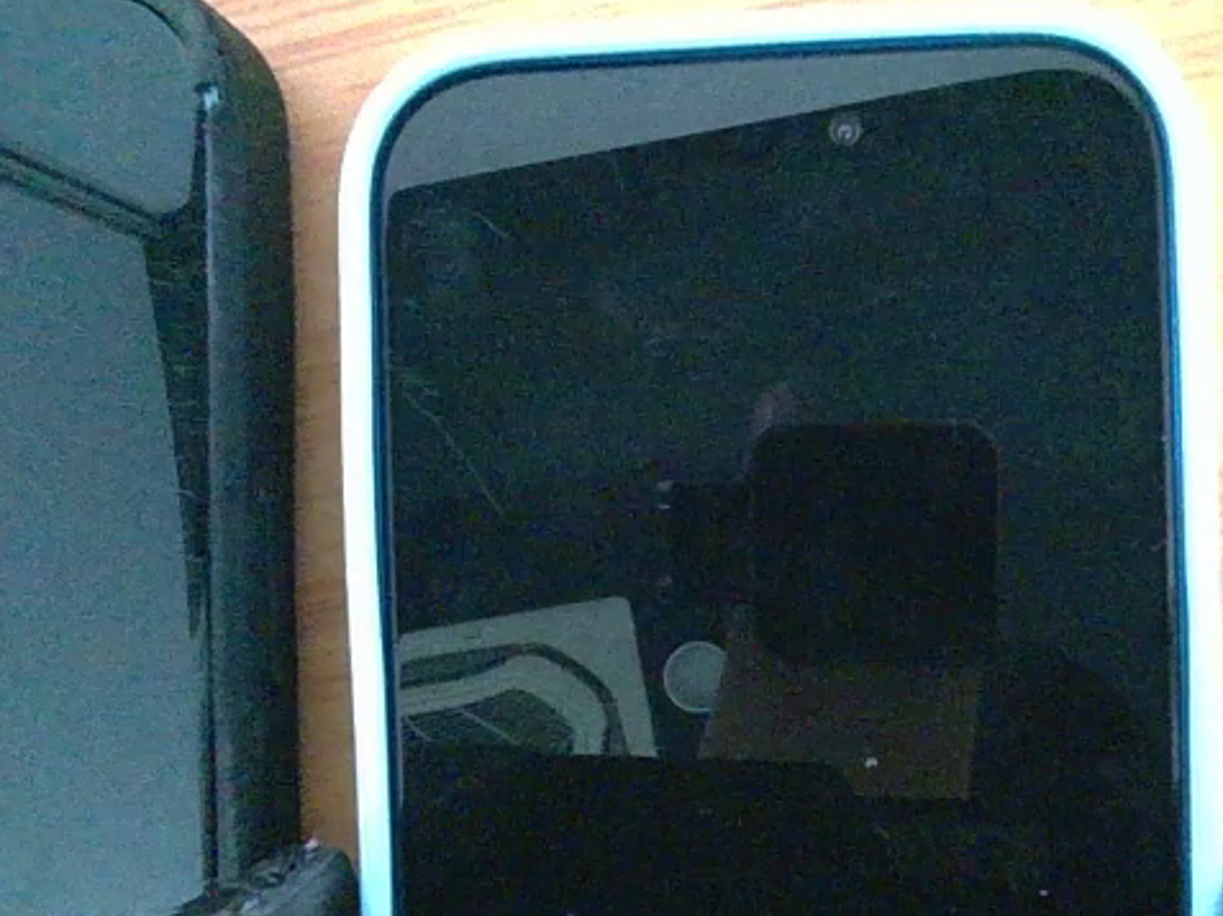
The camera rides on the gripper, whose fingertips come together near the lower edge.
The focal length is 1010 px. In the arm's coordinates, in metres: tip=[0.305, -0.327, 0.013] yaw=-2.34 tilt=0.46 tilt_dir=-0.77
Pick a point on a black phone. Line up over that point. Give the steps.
Black phone: at (780, 393)
Going straight down, the gripper lands at: (770, 910)
Offset right in the picture ≈ -0.001 m
Offset up in the picture ≈ 0.048 m
Picture right, in the arm's axes = (cos(yaw), sin(yaw)) = (cos(-2.34), sin(-2.34)) = (-0.696, -0.718)
Picture up, in the arm's axes = (-sin(yaw), cos(yaw)) = (0.718, -0.696)
Move = offset right × picture right + offset up × picture up = -0.001 × (-0.696, -0.718) + 0.048 × (0.718, -0.696) = (0.035, -0.033) m
Target = tip + move = (0.305, -0.327) + (0.035, -0.033) = (0.340, -0.360) m
Distance to move = √(0.035² + (-0.033)²) = 0.048 m
Lined up before moving (within 0.02 m)? 0.048 ≥ 0.02, so no
